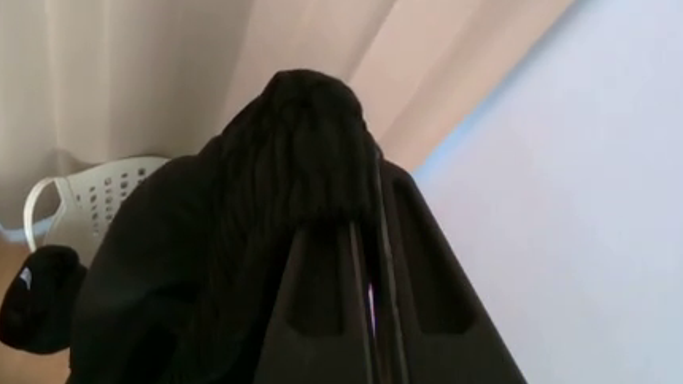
Operator: Point (548, 243) to point (679, 292), how far in cm? Return JSON.
Robot: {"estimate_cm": 18.9}
Operator: Okay, point (679, 292) versus point (432, 168): which one's closer to the camera? Return JSON.
Robot: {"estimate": "point (679, 292)"}
Operator: Find the depth of point (30, 288). Measure in cm. Return JSON.
Robot: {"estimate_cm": 79.9}
